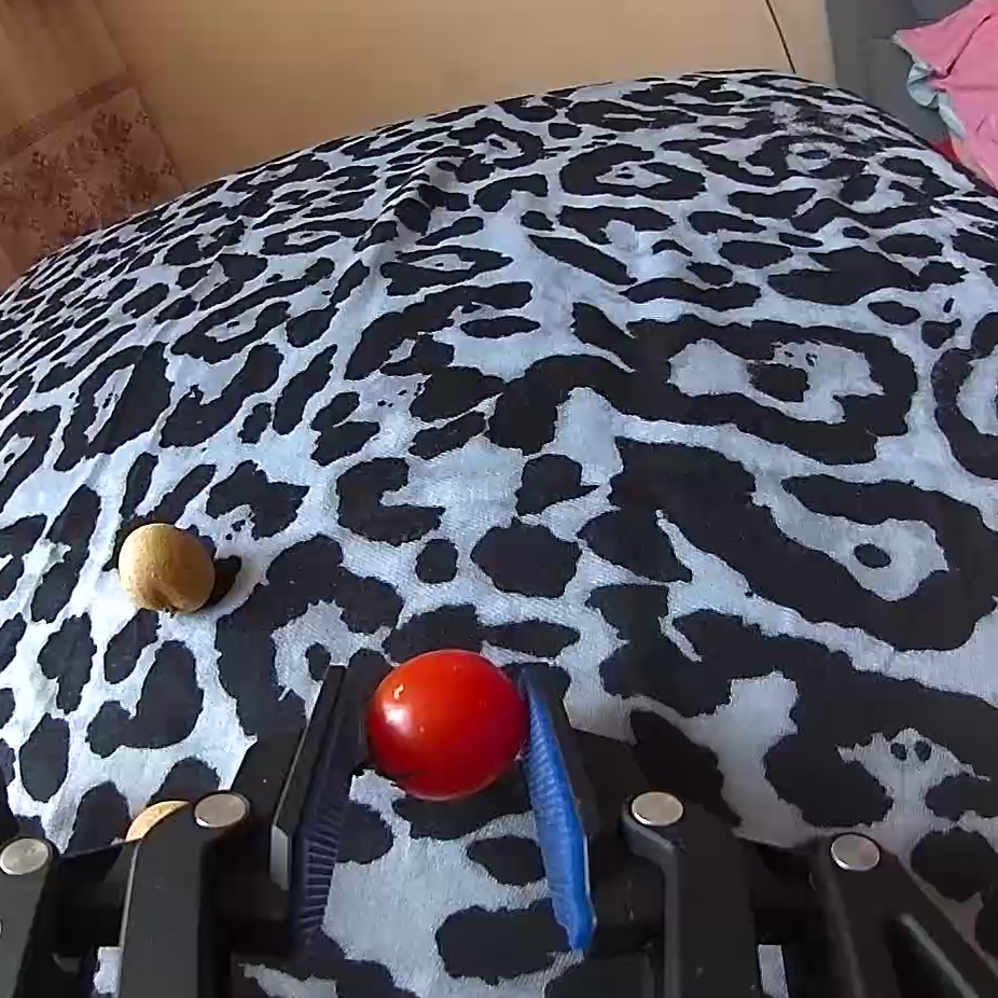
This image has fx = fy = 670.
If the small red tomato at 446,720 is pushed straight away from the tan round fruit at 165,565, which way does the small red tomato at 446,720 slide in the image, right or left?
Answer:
right
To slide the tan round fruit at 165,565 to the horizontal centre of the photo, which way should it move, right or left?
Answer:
right
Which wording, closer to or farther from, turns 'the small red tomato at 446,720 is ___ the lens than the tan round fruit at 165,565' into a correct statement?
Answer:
closer to
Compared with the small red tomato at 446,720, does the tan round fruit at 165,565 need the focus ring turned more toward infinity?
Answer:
yes
